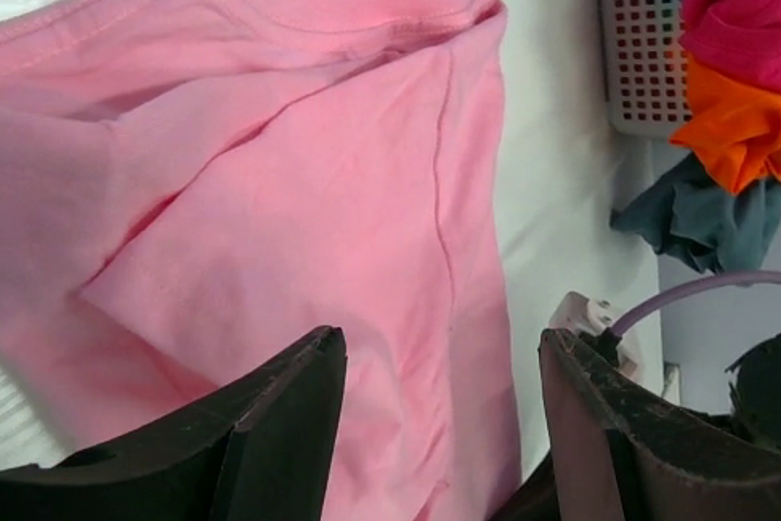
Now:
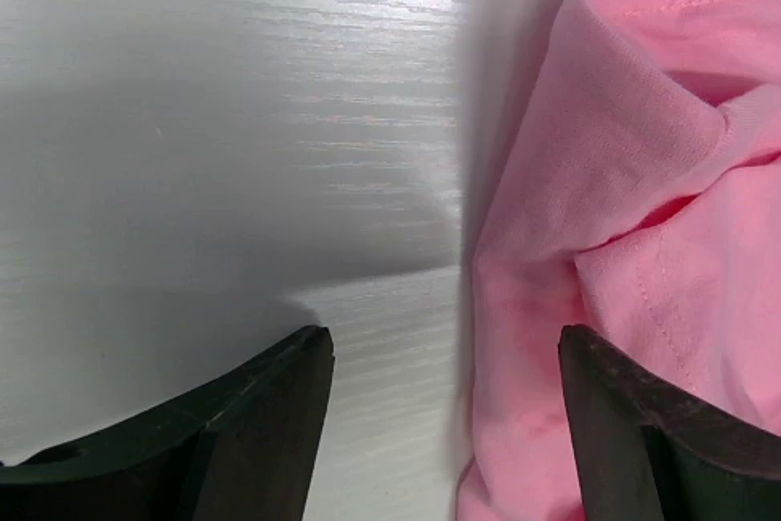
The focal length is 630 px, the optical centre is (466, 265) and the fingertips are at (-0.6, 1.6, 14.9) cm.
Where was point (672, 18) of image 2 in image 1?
[71, 56]
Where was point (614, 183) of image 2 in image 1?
[55, 218]
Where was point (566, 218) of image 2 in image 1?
[41, 266]
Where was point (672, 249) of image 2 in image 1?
[173, 245]
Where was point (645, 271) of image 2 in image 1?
[159, 274]
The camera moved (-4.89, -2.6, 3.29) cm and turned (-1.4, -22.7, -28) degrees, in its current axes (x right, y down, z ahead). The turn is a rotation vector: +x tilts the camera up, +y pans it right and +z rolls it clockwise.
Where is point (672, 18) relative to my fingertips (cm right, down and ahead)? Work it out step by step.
Same point in image 1: (71, 56)
Lens distortion: small
Corrected for the turn = (71, 56) rotated by (1.4, 22.7, 28) degrees = (477, -25)
Parallax in x = 477 - 672 = -195 px
Pixels from centre = 477 - 466 = 11 px
Depth = (focal length · move right - pixels from centre · move ahead) / parallax = (630 · (-4.89) - 11 · 3.29) / (-195) = (-3080.7 - 36.19) / (-195) = -3116.89 / (-195) = 16.0 cm
Right of the camera = (x - centre x) · depth / focal length = (672 - 466) · 16.0 / 630 = 5.2 cm
Down from the camera = (y - centre y) · depth / focal length = (18 - 265) · 16.0 / 630 = -6.3 cm
From the fingertips = (right, down, depth) - fingertips = (5.2, -6.3, 16.0) - (-0.6, 1.6, 14.9) = (5.8, -7.9, 1.1) cm
If I closed now, would that point be between the fingertips? no
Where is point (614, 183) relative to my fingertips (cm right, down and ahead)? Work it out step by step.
Same point in image 1: (55, 218)
Lens distortion: small
Corrected for the turn = (55, 218) rotated by (1.4, 22.7, 28) degrees = (402, 103)
Parallax in x = 402 - 614 = -212 px
Pixels from centre = 402 - 466 = -64 px
Depth = (focal length · move right - pixels from centre · move ahead) / parallax = (630 · (-4.89) - (-64) · 3.29) / (-212) = (-3080.7 - (-210.56)) / (-212) = -2870.14 / (-212) = 13.5 cm
Right of the camera = (x - centre x) · depth / focal length = (614 - 466) · 13.5 / 630 = 3.2 cm
Down from the camera = (y - centre y) · depth / focal length = (183 - 265) · 13.5 / 630 = -1.8 cm
From the fingertips = (right, down, depth) - fingertips = (3.2, -1.8, 13.5) - (-0.6, 1.6, 14.9) = (3.8, -3.4, -1.4) cm
If I closed now, would that point be between the fingertips? no
